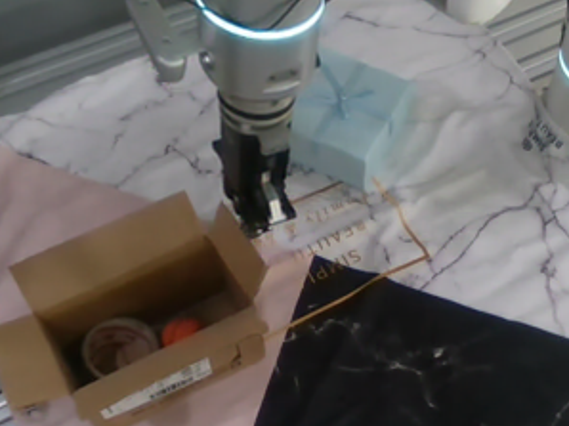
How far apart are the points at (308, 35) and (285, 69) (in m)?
0.03
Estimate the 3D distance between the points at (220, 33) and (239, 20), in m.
0.03
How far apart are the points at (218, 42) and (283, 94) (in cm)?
7.0
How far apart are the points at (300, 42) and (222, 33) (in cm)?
6.1
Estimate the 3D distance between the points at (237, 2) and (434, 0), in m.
0.15
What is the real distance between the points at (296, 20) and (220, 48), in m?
0.07
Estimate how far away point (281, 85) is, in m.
0.72
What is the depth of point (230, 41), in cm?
68.2
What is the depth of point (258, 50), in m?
0.68
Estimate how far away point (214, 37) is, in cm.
68.3
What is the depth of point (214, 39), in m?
0.68
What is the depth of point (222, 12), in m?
0.66
